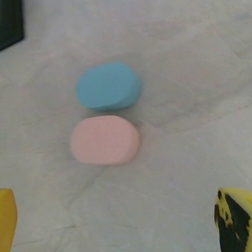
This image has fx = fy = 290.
[request] aim check on the light blue oval case at (107, 85), tolerance 46 mm
Answer yes or no.
[reply] Yes.
[request] aim check on the pale pink oval case at (105, 140), tolerance 50 mm
Answer yes or no.
[reply] No.
[request] How far should the end effector advance along its axis to be level with the light blue oval case at (107, 85)? Tell me briefly.
[reply] Estimated 166 mm.
